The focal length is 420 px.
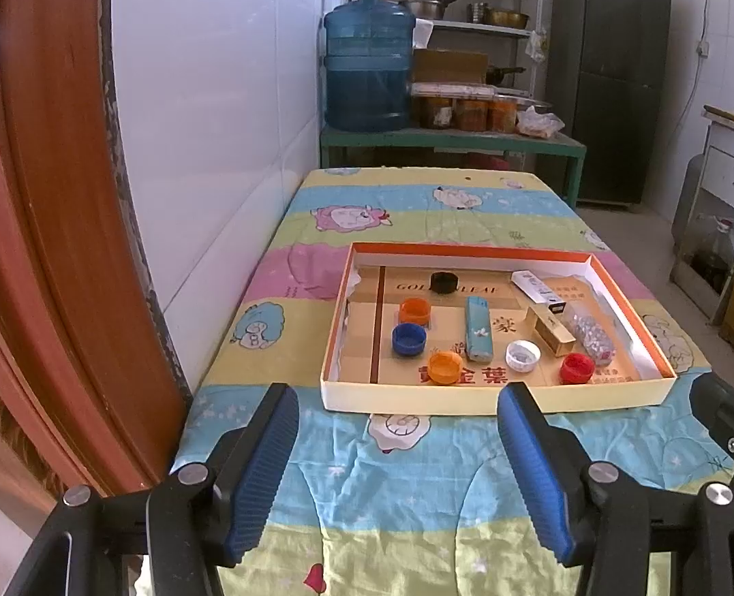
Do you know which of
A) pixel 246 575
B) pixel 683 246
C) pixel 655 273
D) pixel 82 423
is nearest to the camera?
pixel 246 575

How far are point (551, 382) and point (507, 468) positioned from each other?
0.103 metres

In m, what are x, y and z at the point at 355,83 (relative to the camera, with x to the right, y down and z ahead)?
(-0.042, -0.617, 1.100)

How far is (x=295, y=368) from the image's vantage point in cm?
35.8

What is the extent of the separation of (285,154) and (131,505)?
2.281 feet

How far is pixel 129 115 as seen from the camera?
22.6 cm

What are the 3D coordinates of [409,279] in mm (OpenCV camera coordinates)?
(49, -21, 476)

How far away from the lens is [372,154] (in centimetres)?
187.0

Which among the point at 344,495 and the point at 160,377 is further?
the point at 160,377

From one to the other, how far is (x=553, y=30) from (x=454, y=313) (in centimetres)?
225.2

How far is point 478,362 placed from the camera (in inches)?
14.23

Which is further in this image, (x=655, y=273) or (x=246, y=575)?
(x=655, y=273)

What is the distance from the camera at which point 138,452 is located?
0.258 metres

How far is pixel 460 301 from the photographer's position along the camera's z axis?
0.440 meters

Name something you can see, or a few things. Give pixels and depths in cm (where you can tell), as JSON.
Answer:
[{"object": "blue water jug", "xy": [368, 69]}, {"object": "teal box", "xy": [478, 327], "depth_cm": 37.7}, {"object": "white box", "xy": [535, 287], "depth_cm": 43.6}, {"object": "clear packet", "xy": [591, 334]}, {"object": "shallow cardboard tray", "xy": [488, 393]}, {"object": "tan box", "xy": [552, 327], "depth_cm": 36.8}]

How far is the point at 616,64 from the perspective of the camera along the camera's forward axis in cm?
164.8

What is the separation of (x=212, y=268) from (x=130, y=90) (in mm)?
199

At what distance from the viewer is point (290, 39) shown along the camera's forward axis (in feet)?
2.144
